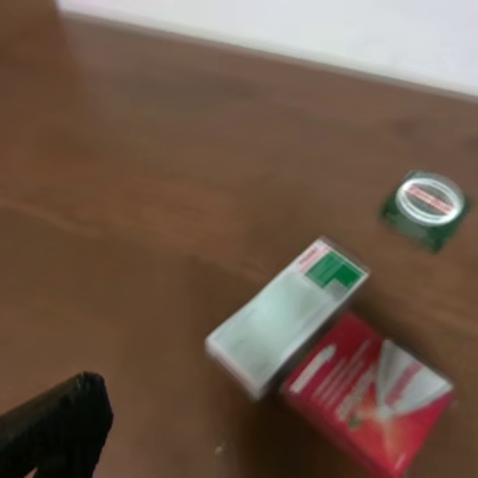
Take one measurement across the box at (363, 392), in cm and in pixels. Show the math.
Actual span: about 8.7 cm
Edge pixels: (308, 354), (426, 435)
Span in the image = sqrt((426 - 308)^2 + (435 - 354)^2) = 143 px
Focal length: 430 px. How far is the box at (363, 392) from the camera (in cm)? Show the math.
Distance = focal length * actual span / span in the image = 430 * 8.7 / 143 = 26.2 cm
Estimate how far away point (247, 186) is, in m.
0.42
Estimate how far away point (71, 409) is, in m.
0.08
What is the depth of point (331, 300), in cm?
31.7
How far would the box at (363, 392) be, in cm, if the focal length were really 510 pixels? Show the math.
Distance = focal length * actual span / span in the image = 510 * 8.7 / 143 = 31.0 cm
